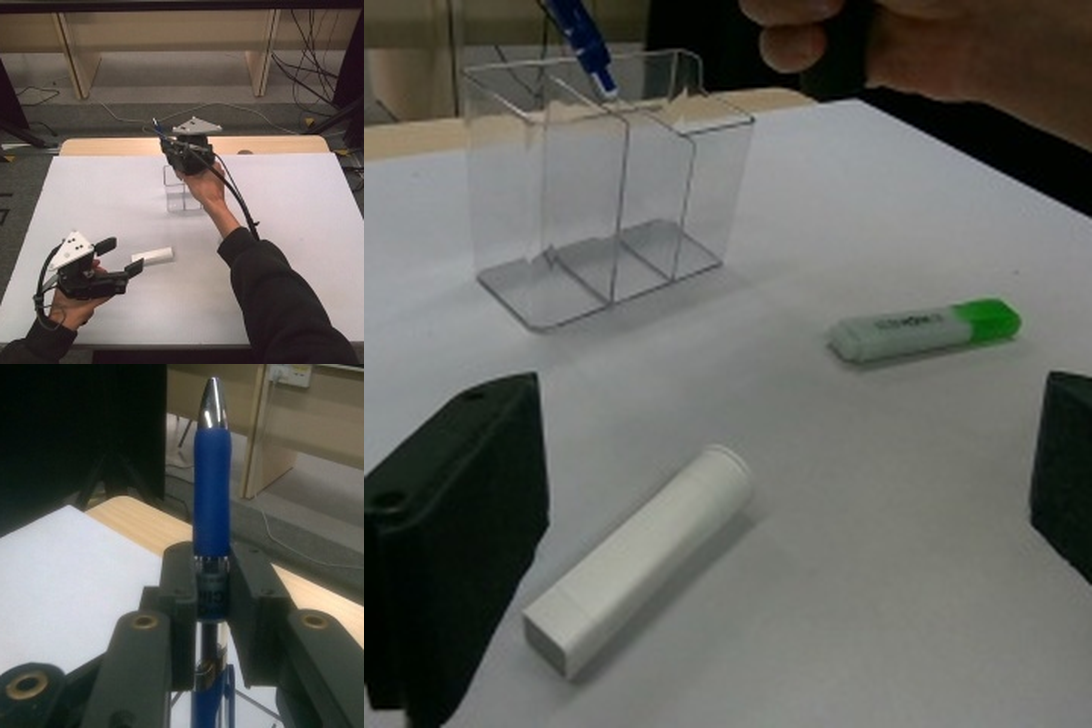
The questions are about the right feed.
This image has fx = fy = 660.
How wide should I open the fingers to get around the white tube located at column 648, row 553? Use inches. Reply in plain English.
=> I'd estimate 0.9 inches.
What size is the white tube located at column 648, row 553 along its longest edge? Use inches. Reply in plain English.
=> 3.5 inches end to end.
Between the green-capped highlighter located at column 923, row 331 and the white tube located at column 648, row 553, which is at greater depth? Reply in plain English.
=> The green-capped highlighter is the farther one.
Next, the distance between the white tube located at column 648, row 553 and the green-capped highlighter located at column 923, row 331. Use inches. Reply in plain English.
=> 8.0 inches
